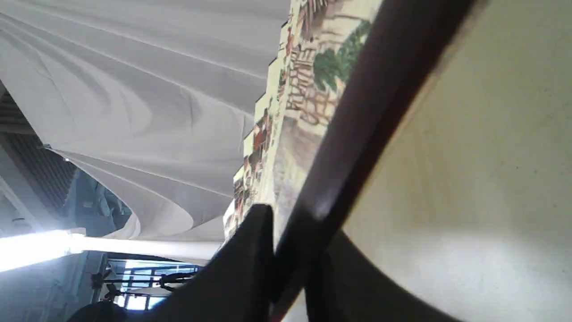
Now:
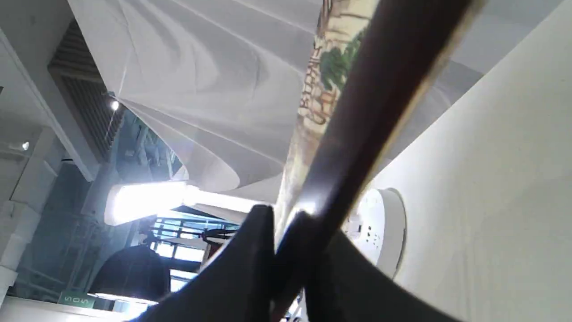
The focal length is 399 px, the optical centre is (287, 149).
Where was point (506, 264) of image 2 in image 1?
hidden
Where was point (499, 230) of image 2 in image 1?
hidden
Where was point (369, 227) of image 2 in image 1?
hidden
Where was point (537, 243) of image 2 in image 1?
hidden
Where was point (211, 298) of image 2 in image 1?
on the gripper
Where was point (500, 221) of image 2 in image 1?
hidden
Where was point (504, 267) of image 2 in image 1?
hidden
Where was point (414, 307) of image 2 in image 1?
on the gripper
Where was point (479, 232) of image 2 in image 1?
hidden
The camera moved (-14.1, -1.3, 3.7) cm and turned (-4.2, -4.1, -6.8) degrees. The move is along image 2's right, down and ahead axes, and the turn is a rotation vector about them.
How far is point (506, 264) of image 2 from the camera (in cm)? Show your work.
In image 1: hidden, so can't triangulate
Estimated depth ≈ 34.8 cm
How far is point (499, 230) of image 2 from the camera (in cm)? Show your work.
In image 1: hidden, so can't triangulate
Estimated depth ≈ 36.6 cm
